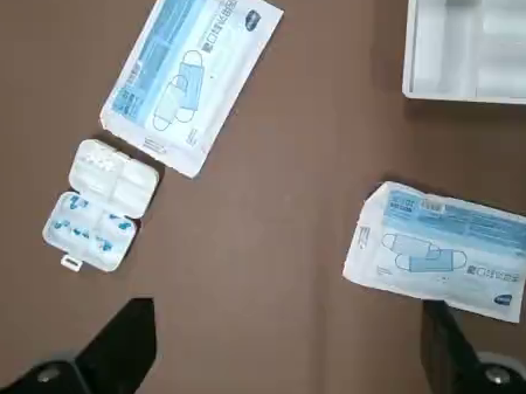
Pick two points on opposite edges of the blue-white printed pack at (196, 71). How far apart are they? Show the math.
Real span ≈ 14.5 cm
Opposite edges: (137, 40), (238, 94)
Span in the image = √((238 - 137)² + (94 - 40)²) = 115 px
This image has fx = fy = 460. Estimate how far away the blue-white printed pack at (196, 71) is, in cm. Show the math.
Depth = focal length × real span / span in the image = 460 × 14.5 / 115 = 58.0 cm
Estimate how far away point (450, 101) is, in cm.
58.3
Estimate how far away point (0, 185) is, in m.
0.613
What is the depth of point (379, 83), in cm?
58.2
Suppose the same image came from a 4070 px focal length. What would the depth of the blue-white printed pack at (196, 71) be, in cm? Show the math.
Depth = focal length × real span / span in the image = 4070 × 14.5 / 115 = 513.2 cm
